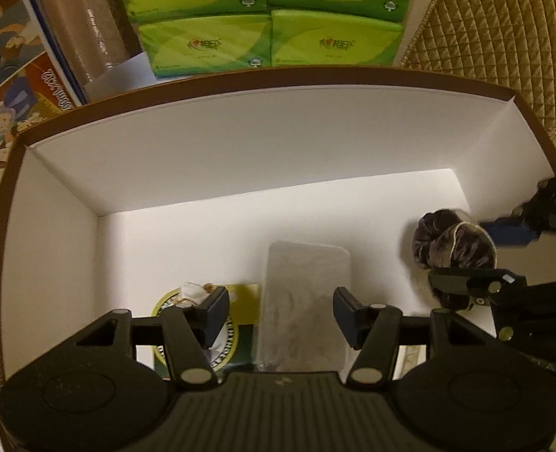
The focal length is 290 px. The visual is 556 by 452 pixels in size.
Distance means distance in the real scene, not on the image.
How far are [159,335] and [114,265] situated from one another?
149 millimetres

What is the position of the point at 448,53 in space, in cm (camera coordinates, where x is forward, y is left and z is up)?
(52.2, -40.9, 41.6)

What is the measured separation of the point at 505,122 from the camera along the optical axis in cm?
16.7

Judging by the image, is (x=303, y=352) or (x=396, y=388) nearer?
(x=396, y=388)

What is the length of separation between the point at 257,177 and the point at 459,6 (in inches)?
25.73

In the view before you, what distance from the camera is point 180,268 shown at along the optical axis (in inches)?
8.16

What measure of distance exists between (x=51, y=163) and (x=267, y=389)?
182mm

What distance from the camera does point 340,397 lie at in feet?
0.177

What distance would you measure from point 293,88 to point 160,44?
0.194 metres

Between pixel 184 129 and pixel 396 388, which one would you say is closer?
pixel 396 388

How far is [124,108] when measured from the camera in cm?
12.6

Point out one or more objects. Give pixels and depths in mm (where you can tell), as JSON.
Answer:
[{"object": "quilted tan cloth", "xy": [503, 52], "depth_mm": 404}, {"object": "purple velvet scrunchie", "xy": [456, 243], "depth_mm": 165}, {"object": "yellow-green packet", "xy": [241, 298], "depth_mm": 200}, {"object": "small white sachet", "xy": [193, 292], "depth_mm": 200}, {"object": "clear plastic case", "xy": [308, 271]}]

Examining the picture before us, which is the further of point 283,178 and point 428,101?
point 283,178

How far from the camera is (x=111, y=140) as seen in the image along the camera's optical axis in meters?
0.142

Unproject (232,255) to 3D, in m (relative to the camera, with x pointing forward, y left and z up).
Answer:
(0.212, 0.034, -0.022)

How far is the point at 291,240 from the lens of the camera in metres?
0.218

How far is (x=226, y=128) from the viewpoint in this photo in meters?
0.158

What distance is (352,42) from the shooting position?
243mm
